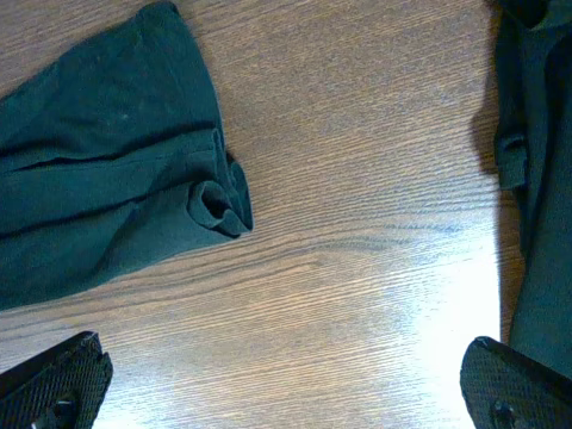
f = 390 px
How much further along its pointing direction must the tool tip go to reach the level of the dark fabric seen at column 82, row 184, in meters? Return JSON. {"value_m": 0.189}
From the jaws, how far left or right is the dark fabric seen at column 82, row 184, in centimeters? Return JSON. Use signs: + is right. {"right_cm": -14.8}
